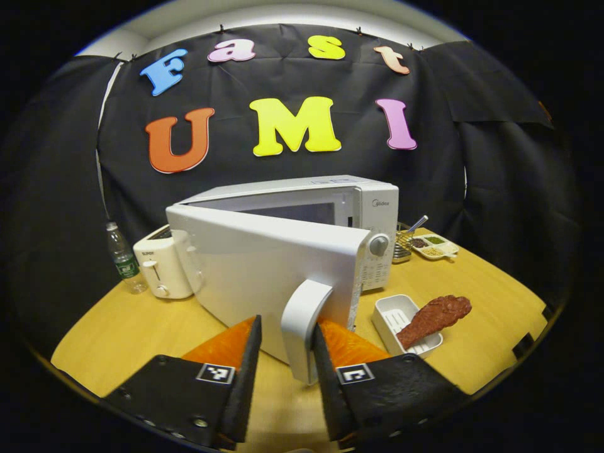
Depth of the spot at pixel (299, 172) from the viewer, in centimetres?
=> Looks like 75.4 cm.
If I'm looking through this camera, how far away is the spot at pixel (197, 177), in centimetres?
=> Close to 66.9 cm.
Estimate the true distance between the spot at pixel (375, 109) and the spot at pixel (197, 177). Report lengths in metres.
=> Roughly 0.810 m.
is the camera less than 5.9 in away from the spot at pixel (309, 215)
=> no
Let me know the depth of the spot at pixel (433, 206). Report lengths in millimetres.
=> The depth is 787 mm.
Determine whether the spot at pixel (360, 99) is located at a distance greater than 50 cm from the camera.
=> yes
